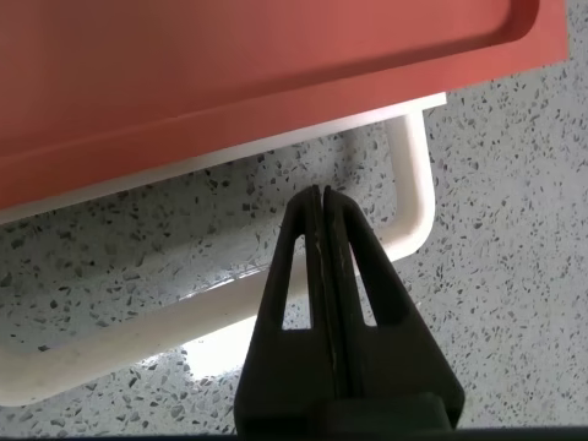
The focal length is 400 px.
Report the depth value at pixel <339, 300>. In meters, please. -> 0.083 m.
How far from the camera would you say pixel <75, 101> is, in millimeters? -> 76 mm.
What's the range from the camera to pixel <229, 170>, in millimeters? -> 155 mm.
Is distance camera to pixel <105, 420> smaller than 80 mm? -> No.
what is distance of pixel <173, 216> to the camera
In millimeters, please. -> 150 mm.
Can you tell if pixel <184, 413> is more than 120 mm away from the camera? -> Yes.
